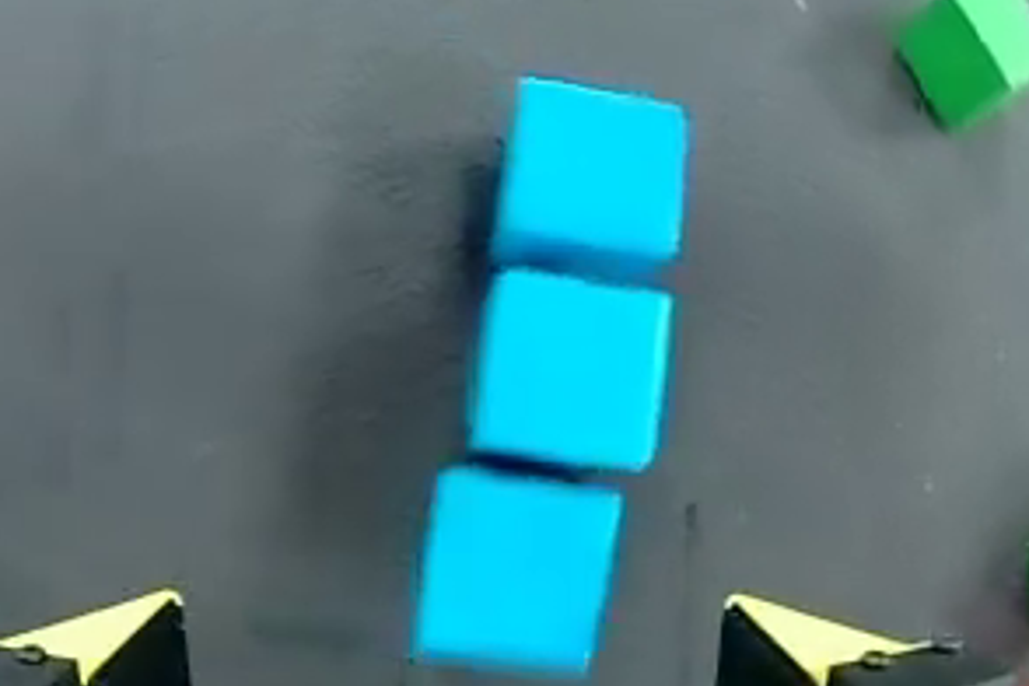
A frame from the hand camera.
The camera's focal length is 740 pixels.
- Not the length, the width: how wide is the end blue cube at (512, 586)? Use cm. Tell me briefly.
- Close to 3.1cm.
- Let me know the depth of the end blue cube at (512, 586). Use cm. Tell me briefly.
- I'd estimate 11.6cm.
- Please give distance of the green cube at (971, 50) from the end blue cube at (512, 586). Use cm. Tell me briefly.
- About 16.4cm, straight-line.
